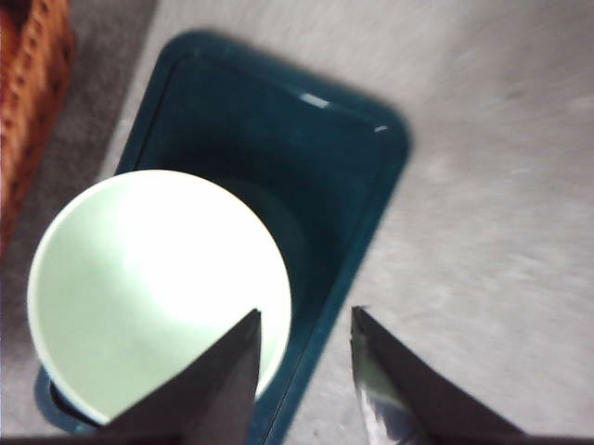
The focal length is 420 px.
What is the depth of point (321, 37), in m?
0.252
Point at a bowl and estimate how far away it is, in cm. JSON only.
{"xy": [158, 294], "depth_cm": 25.8}
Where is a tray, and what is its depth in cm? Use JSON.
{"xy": [334, 186], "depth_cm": 25.4}
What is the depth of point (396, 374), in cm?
8.6
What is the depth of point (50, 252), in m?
0.207
